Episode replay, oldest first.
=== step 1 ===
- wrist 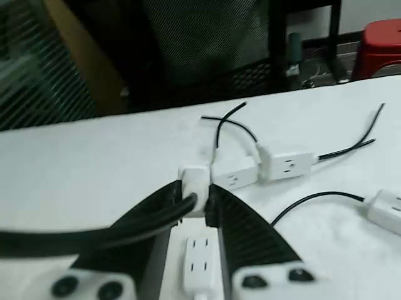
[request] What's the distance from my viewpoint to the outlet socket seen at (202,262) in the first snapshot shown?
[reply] 0.238 m
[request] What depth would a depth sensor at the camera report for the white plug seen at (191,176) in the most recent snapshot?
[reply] 0.129 m
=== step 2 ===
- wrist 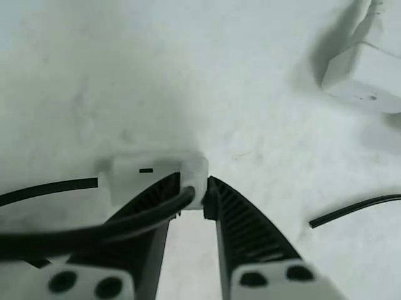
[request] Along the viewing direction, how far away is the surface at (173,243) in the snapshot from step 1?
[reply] 0.284 m
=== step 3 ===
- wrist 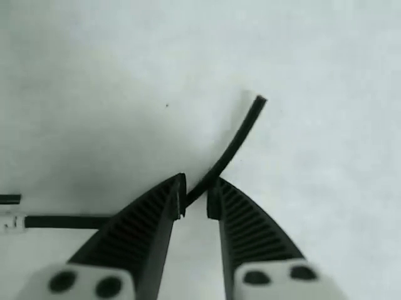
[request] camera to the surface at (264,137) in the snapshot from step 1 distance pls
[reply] 0.372 m
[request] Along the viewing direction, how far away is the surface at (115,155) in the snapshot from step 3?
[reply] 0.113 m
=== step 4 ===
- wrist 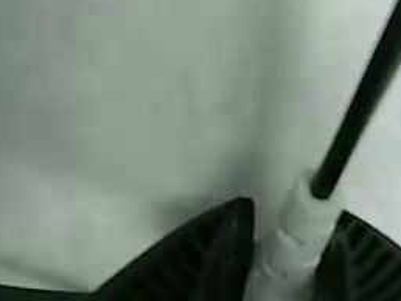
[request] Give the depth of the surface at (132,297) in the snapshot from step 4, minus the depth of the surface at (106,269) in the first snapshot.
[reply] 0.026 m
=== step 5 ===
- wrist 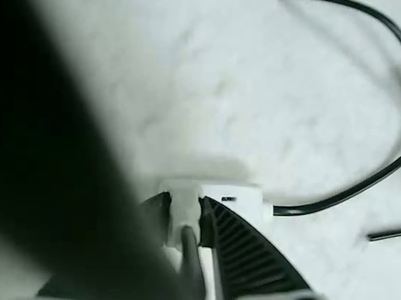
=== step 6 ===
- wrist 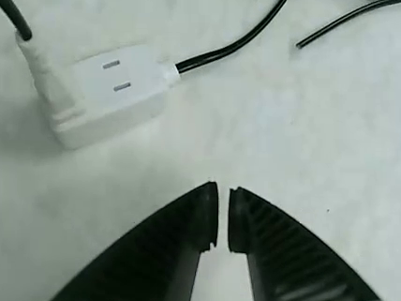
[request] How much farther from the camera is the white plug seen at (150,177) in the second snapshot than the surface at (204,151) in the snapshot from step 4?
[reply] 0.043 m
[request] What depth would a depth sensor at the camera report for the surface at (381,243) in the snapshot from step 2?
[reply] 0.171 m
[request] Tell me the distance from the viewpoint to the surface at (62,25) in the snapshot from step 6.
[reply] 0.207 m
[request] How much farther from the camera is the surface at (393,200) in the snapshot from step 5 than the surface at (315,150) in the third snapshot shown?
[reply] 0.096 m
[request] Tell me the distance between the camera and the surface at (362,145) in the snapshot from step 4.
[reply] 0.114 m
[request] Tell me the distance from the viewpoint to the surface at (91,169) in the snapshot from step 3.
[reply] 0.117 m
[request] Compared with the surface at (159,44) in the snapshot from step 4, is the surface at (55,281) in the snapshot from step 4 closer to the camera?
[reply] no
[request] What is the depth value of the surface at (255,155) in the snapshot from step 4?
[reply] 0.118 m
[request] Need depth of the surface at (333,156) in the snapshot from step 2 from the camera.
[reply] 0.170 m
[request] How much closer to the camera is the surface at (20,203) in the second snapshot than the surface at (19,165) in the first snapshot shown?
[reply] 0.313 m
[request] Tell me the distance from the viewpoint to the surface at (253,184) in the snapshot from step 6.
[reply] 0.178 m
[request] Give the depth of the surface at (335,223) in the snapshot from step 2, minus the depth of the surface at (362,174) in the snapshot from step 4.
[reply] 0.052 m
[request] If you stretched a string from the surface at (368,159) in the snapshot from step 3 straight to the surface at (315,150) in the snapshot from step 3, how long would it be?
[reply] 0.020 m
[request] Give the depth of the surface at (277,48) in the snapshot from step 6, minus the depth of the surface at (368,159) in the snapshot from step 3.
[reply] 0.097 m
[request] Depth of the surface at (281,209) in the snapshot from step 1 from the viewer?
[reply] 0.285 m
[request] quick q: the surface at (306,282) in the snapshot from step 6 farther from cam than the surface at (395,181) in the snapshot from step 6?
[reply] no
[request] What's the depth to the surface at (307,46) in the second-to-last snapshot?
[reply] 0.204 m
